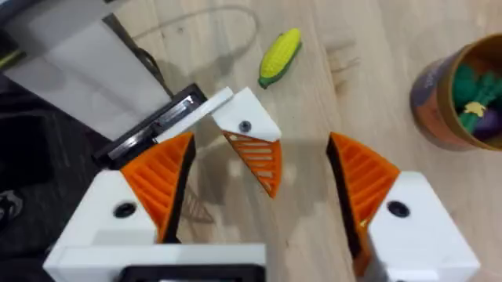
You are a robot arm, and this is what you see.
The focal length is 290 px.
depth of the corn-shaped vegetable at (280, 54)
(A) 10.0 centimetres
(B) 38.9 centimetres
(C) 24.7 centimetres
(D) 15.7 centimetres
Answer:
B
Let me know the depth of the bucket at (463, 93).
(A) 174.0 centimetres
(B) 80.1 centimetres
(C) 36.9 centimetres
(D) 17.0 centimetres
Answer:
C
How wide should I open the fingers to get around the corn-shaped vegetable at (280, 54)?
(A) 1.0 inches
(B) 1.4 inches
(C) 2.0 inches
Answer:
B
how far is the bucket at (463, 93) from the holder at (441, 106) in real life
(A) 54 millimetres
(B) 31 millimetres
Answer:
A
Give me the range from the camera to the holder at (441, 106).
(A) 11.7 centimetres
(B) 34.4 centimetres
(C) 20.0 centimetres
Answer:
B
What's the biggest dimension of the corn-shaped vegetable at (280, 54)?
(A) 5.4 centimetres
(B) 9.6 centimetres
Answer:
B
